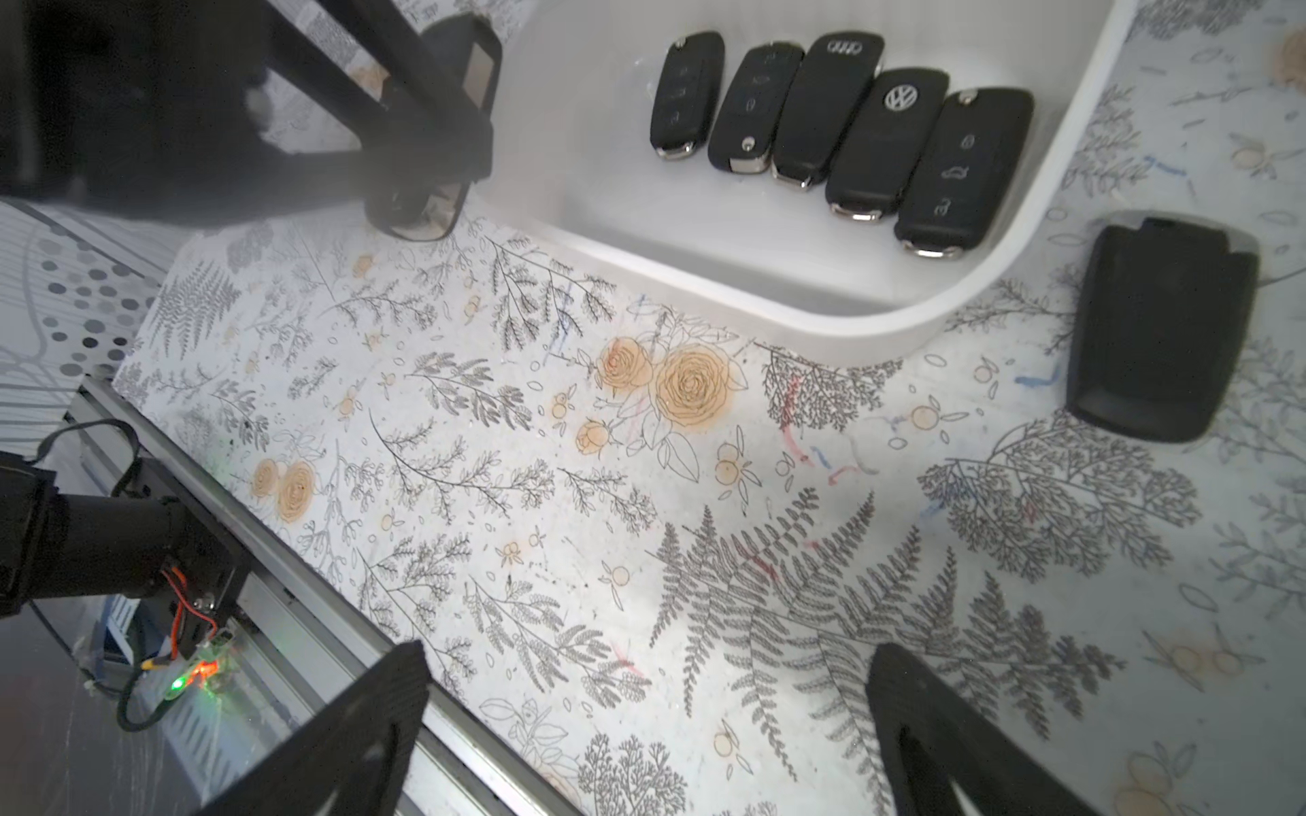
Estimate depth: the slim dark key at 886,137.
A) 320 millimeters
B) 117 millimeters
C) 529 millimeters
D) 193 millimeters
D
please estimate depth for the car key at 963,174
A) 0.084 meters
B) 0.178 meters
B
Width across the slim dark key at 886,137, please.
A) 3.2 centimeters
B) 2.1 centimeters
A
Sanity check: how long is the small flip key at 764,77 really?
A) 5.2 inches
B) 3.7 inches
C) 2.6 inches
C
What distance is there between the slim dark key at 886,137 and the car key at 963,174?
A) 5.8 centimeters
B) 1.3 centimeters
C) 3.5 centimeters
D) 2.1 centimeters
C
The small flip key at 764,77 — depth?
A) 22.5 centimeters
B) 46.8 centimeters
A
